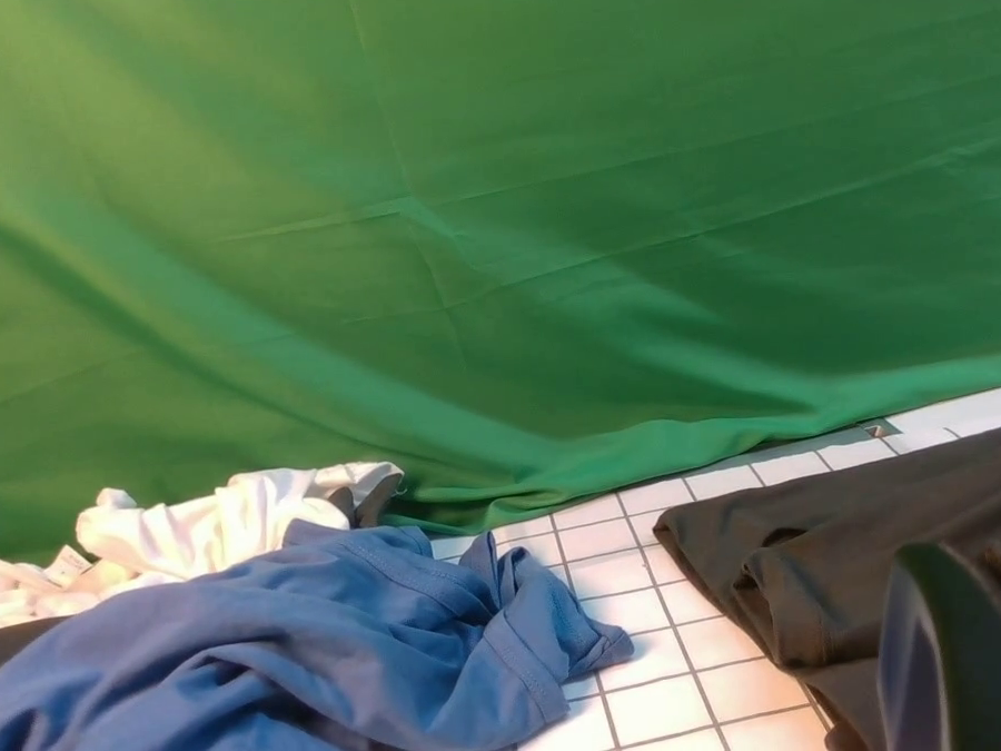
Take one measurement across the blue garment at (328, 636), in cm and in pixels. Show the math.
Physical size ≈ 27.7 cm
Endpoints: (40, 636), (628, 636)
Size in pixels = 628 - 40 = 588 px
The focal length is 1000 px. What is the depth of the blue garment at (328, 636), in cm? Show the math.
Depth = focal length * physical size / size in pixels = 1000 * 27.7 / 588 = 47.1 cm
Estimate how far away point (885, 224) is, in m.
0.718
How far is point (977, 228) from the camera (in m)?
0.736
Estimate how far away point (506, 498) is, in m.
0.688
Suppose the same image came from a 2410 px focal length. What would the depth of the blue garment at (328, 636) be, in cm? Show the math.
Depth = focal length * physical size / size in pixels = 2410 * 27.7 / 588 = 113.5 cm
